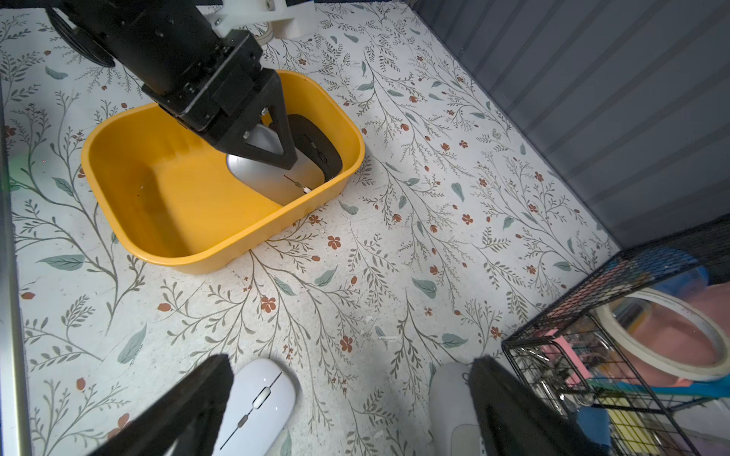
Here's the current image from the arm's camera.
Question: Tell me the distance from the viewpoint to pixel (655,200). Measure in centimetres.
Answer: 39.6

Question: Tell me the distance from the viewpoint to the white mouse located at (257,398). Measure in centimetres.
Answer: 20.7

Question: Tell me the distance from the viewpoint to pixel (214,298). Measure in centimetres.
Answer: 24.9

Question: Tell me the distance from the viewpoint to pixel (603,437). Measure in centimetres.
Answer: 23.7

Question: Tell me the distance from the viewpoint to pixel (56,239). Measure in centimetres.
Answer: 23.9

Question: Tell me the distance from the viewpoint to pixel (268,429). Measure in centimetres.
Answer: 20.0

